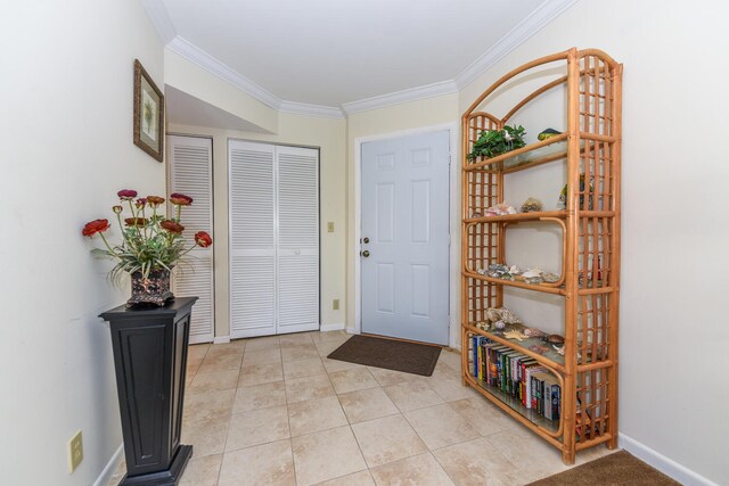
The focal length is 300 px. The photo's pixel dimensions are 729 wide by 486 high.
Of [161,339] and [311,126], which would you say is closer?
[161,339]

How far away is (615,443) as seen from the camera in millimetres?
1486

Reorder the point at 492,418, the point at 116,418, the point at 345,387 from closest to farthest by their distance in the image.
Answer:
1. the point at 116,418
2. the point at 492,418
3. the point at 345,387

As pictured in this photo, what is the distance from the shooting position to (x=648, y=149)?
136 centimetres

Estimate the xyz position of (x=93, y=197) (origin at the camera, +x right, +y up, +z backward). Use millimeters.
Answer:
(-1118, 188, -1246)

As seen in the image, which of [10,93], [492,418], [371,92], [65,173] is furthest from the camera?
[371,92]

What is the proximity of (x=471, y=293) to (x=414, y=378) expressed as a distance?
787mm

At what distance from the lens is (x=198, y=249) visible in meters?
2.89

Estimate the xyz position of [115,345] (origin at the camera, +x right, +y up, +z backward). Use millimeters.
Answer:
(-963, -396, -1166)

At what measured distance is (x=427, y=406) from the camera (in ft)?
6.19

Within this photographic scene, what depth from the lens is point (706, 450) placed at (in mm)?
1190

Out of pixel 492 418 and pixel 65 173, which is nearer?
pixel 65 173

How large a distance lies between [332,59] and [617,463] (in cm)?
299

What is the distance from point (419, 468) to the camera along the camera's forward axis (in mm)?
1389

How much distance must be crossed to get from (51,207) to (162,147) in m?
1.14

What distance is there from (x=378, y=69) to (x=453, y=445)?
2673 mm

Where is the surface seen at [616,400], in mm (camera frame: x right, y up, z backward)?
(1245, -776, -1488)

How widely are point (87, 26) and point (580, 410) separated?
8.92ft

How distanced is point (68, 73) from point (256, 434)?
1808 mm

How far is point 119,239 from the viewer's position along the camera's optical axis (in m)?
1.44

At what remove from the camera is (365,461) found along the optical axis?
143 cm

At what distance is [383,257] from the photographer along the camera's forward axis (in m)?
3.08

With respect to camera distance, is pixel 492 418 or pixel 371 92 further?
pixel 371 92
